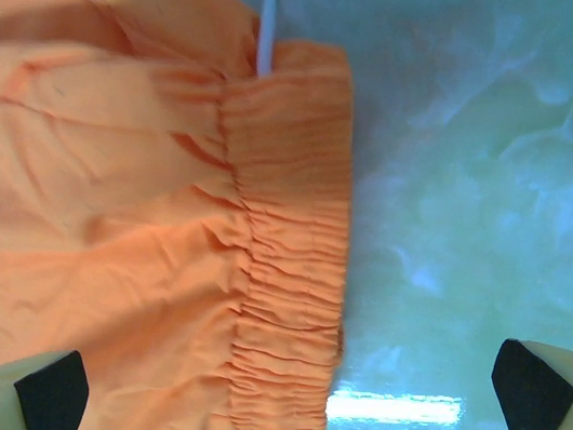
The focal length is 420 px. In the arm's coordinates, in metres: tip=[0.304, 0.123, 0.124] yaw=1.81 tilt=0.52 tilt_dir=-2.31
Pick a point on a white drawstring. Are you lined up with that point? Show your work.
White drawstring: at (266, 23)
Spot straight below the gripper: (361, 276)
Gap right in the image ≈ -0.038 m
Gap up in the image ≈ 0.118 m
Image right, in the arm's axes = (cos(yaw), sin(yaw)) = (cos(1.81), sin(1.81)) = (-0.237, 0.972)
Image up, in the arm's axes = (-sin(yaw), cos(yaw)) = (-0.972, -0.237)
Move = gap right × image right + gap up × image up = -0.038 × (-0.237, 0.972) + 0.118 × (-0.972, -0.237) = (-0.106, -0.065) m
New position = tip + move = (0.304, 0.123) + (-0.106, -0.065) = (0.198, 0.058) m
Length of the move = √((-0.106)² + (-0.065)²) = 0.124 m
Lined up (within 0.02 m)? 0.124 ≥ 0.02, so no
